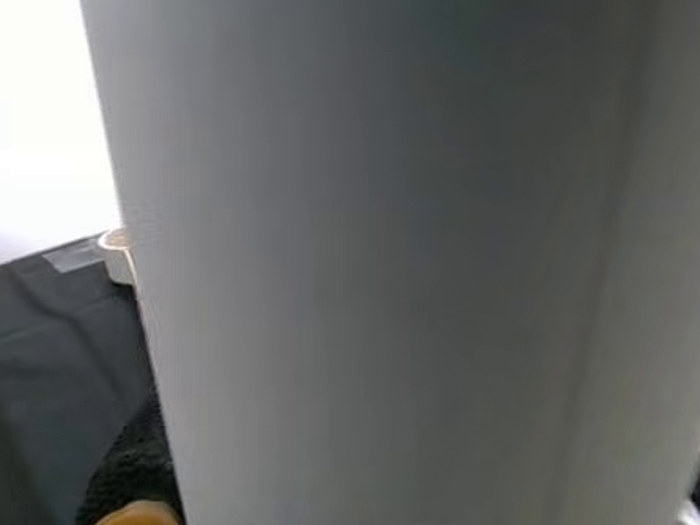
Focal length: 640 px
Less than 0.69 inches from the camera: is that where pixel 353,216 is? Answer: No.
I want to know how far pixel 109,290 is from the camera. I need it in inches. Answer: 19.8 inches.
From pixel 526,348, how far is pixel 353,216 in inches? Answer: 0.6 inches.
Quick sanity check: pixel 327,327 more than 3 inches out from the camera? Answer: No.
